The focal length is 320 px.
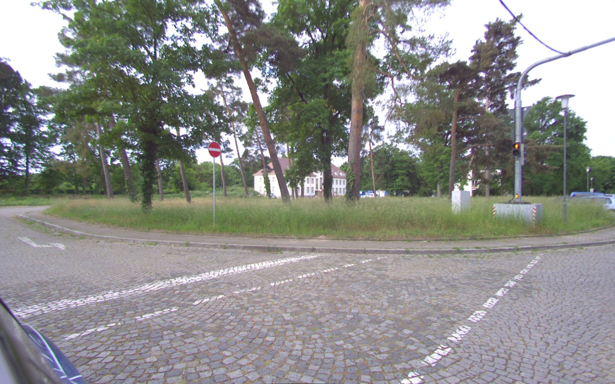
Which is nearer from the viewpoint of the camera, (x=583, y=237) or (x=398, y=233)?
(x=398, y=233)

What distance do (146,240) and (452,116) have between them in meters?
11.8

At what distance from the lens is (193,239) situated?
1072 cm

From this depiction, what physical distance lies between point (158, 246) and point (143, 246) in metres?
0.59

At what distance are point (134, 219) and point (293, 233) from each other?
303 inches

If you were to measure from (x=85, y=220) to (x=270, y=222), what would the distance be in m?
11.9

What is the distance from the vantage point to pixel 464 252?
877cm

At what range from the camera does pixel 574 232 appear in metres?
12.0

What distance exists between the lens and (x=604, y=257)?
780 cm

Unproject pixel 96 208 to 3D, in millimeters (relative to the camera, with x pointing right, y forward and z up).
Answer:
(-12904, 20036, -1094)

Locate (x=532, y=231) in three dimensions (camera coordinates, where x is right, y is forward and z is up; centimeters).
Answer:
(819, 1137, -140)

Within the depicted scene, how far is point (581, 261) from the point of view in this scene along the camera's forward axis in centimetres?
729

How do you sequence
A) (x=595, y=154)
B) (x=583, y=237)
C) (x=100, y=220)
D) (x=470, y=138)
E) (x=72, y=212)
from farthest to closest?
(x=595, y=154) > (x=470, y=138) > (x=72, y=212) > (x=100, y=220) > (x=583, y=237)

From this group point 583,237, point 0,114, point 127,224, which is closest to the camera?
point 583,237

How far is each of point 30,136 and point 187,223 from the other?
74782mm

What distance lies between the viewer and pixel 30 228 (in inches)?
614

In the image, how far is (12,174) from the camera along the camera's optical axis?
65.4 metres

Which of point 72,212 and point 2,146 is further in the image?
point 2,146

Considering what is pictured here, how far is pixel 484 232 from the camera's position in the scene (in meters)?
10.7

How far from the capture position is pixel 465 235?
10556 millimetres

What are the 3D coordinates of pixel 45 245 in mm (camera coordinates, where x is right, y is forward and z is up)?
(-7883, 9814, -1631)

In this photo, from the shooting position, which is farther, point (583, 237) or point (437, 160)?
point (437, 160)

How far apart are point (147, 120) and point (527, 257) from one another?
48.5ft
